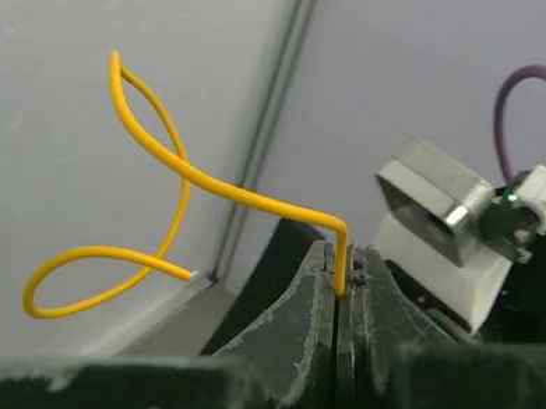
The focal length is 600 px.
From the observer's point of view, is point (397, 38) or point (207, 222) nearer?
point (397, 38)

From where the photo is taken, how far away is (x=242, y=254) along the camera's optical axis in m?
1.059

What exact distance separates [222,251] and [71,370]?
1.032 metres

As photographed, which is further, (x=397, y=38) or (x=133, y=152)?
(x=397, y=38)

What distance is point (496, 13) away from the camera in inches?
28.73

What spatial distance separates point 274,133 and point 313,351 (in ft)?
2.888

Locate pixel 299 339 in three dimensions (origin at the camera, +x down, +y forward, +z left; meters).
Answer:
(0.019, 0.086, -0.004)

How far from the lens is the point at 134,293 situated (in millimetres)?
893

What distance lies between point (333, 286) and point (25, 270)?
616 millimetres

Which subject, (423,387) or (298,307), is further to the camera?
(298,307)

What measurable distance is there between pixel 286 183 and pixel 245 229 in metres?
0.127

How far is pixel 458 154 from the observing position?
811 millimetres

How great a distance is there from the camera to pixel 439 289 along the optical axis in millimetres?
252

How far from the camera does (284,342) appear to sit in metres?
0.085

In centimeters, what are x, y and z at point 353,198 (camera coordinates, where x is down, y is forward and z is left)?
(-0.9, 91.4, -12.5)

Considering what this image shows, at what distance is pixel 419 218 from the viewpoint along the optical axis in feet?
0.768

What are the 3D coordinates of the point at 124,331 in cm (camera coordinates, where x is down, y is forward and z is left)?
(18.1, 90.7, 20.7)

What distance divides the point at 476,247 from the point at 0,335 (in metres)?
0.592

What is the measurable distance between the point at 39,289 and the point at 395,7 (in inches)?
22.04

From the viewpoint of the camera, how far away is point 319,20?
860 millimetres

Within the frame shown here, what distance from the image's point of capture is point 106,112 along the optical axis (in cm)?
64.6

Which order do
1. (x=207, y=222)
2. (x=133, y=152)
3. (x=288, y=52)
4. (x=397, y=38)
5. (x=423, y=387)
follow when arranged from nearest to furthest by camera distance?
(x=423, y=387)
(x=133, y=152)
(x=397, y=38)
(x=288, y=52)
(x=207, y=222)

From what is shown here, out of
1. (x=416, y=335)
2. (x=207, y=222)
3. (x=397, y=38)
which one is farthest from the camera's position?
(x=207, y=222)
